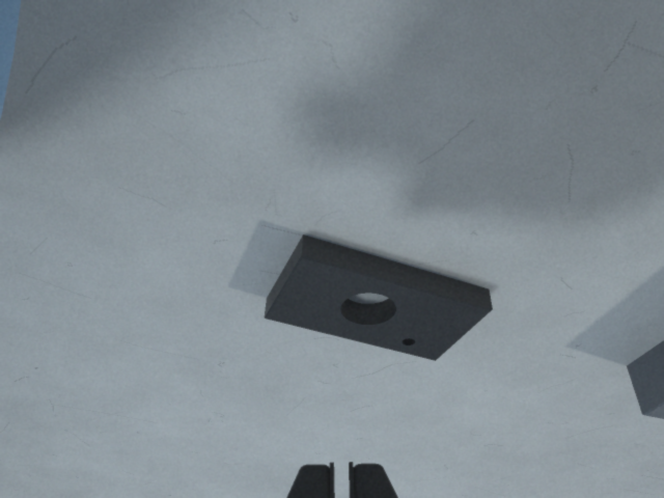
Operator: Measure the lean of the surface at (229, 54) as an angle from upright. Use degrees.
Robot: 90°
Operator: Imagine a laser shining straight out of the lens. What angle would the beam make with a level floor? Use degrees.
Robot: 40°
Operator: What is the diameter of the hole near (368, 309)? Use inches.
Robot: 0.7 inches
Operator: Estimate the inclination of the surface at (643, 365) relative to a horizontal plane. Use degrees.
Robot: 90°
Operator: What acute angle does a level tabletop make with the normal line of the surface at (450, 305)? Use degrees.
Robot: 89°
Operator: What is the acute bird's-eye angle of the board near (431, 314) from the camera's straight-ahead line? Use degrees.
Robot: 69°
